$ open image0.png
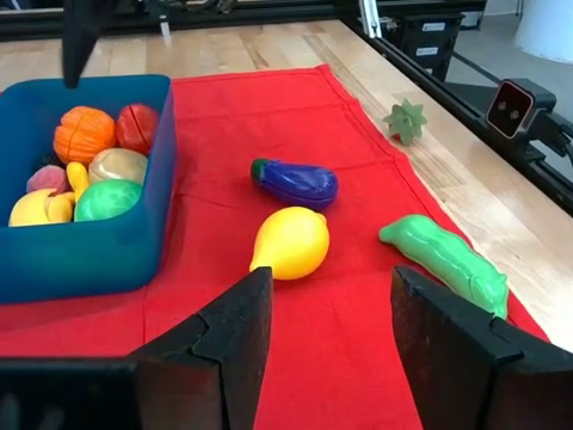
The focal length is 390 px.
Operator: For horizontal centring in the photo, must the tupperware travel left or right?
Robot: Right.
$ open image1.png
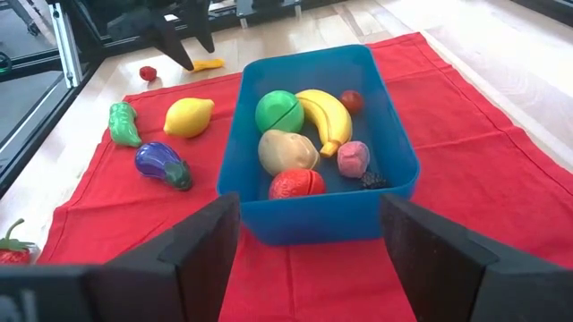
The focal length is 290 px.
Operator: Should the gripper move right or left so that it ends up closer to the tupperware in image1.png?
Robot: Right.
